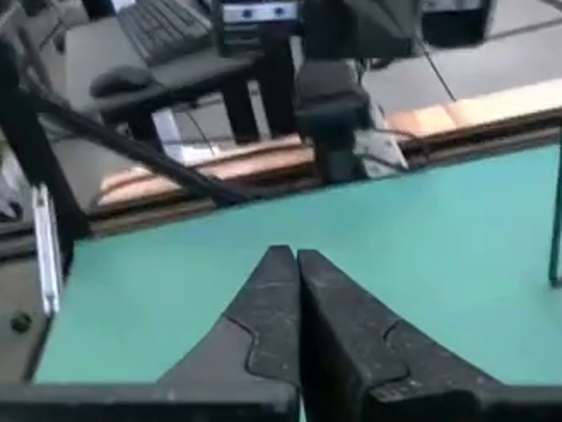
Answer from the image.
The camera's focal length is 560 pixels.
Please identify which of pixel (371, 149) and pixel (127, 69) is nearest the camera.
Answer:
Pixel (371, 149), it seems.
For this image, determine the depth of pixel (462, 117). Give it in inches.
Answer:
I'd estimate 32.9 in.
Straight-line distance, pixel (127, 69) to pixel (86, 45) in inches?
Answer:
About 15.9 in.
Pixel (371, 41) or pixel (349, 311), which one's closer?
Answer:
That's pixel (349, 311).
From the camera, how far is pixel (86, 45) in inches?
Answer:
About 54.5 in from the camera.
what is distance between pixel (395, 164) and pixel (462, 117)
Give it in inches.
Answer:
~6.3 in
